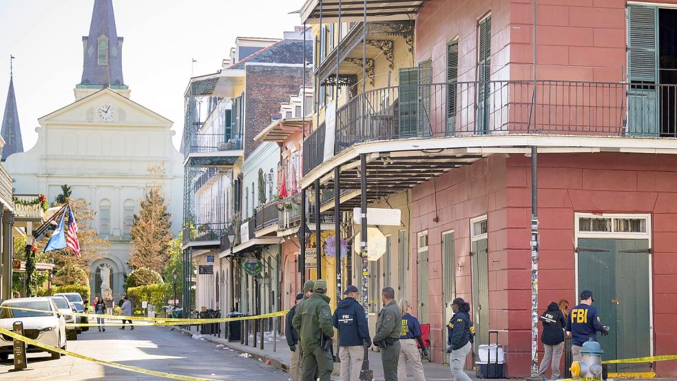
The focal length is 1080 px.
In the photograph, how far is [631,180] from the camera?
56.3 ft

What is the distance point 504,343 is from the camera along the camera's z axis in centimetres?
1673

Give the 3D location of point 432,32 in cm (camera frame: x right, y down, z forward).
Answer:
(184, -310, 2128)

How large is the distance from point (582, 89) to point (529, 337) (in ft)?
12.8

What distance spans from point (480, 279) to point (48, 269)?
34.8 meters

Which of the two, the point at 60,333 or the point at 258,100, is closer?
the point at 60,333

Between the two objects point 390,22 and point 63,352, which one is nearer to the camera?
point 63,352

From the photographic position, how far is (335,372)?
727 inches

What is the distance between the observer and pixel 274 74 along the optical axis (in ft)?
154

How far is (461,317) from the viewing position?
14.2 m

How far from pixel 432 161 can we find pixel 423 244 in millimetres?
4098

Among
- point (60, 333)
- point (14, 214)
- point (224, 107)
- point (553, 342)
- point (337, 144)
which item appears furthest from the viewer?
point (224, 107)

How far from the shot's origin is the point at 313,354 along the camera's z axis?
14.3 m

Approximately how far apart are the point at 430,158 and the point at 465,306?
14.2 ft

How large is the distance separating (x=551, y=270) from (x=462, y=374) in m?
3.49

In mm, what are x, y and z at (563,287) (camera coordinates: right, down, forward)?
(3469, 1500, 16750)

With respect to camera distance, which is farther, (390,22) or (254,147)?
(254,147)

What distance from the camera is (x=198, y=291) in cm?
7012

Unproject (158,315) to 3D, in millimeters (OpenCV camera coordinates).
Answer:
(-10954, 7597, 66062)

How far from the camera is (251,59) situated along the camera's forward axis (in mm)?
47344

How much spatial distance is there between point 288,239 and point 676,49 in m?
20.5

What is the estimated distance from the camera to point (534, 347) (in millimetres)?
15609

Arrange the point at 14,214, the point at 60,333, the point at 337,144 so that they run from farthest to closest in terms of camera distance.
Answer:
the point at 14,214, the point at 60,333, the point at 337,144
